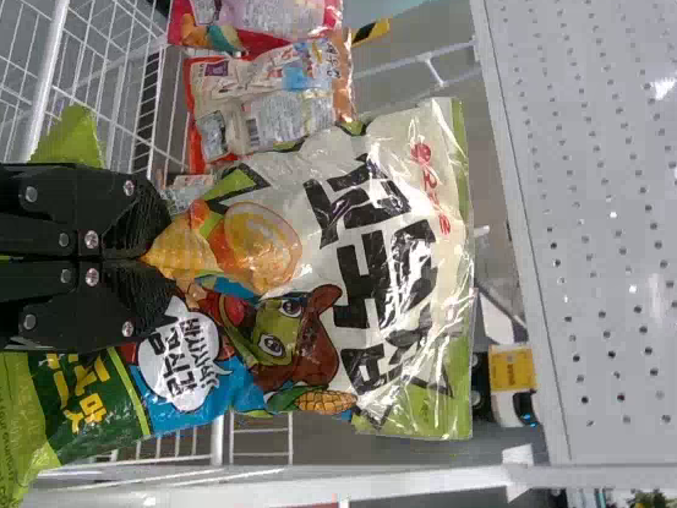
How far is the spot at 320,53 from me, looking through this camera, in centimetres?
57.3 centimetres.
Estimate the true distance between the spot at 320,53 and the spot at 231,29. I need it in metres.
0.129 metres.
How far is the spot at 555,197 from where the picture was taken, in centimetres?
43.0 centimetres.
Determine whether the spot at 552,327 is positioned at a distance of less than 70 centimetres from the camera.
Yes.
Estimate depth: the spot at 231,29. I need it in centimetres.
61.2 centimetres.
